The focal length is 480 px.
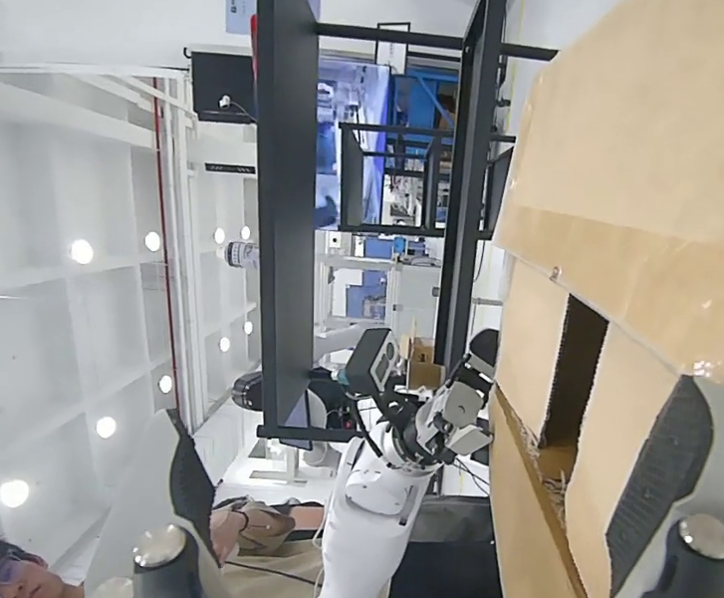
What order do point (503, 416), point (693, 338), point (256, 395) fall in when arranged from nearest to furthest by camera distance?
point (693, 338), point (503, 416), point (256, 395)

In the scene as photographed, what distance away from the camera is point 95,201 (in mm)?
5201

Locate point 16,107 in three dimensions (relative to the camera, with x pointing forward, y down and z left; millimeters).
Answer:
(4405, -1536, 2793)

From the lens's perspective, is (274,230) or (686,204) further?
(274,230)

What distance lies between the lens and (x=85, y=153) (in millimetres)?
5090

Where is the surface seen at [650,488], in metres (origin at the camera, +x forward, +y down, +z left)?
(0.073, 0.033, -0.049)

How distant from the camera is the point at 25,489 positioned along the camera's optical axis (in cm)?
449.4

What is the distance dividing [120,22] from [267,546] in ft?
11.958

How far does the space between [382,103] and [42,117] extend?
10.688 feet

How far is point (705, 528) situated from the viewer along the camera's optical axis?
2.36 inches

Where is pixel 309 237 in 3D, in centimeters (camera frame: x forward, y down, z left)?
(103.1, -11.7, 11.1)

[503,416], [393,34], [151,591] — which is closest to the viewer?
[151,591]

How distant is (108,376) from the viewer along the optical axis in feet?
17.366

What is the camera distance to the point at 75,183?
5.020 metres

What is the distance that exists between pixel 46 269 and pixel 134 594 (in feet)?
18.251

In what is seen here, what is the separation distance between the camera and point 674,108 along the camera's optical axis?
0.144m

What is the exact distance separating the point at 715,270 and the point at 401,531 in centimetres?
55.4

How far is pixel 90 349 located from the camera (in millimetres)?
5199

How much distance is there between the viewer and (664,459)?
0.246ft

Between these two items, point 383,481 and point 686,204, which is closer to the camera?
point 686,204

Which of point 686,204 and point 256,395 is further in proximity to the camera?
point 256,395

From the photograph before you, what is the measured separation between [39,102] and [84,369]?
2423 millimetres
